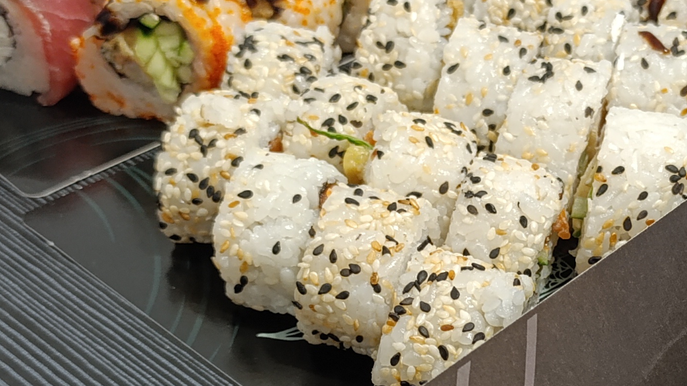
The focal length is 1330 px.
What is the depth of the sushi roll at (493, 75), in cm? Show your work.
Endpoints: (535, 31), (480, 147)
Actual size ≈ 4.0 cm
Size in pixels = √((535 − 480)² + (147 − 31)²) = 128 px
Depth = focal length × actual size ÷ size in pixels = 1330 × 4.0 ÷ 128 = 41.6 cm
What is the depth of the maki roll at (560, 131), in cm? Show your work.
Endpoints: (609, 64), (565, 197)
Actual size ≈ 4.0 cm
Size in pixels = √((609 − 565)² + (197 − 64)²) = 140 px
Depth = focal length × actual size ÷ size in pixels = 1330 × 4.0 ÷ 140 = 38.0 cm
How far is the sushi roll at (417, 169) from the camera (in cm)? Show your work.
Endpoints: (473, 137), (436, 235)
Actual size ≈ 2.8 cm
Size in pixels = √((473 − 436)² + (235 − 137)²) = 105 px
Depth = focal length × actual size ÷ size in pixels = 1330 × 2.8 ÷ 105 = 35.5 cm
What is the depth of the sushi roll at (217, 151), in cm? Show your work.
Endpoints: (265, 95), (171, 238)
Actual size ≈ 4.6 cm
Size in pixels = √((265 − 171)² + (238 − 95)²) = 171 px
Depth = focal length × actual size ÷ size in pixels = 1330 × 4.6 ÷ 171 = 35.8 cm
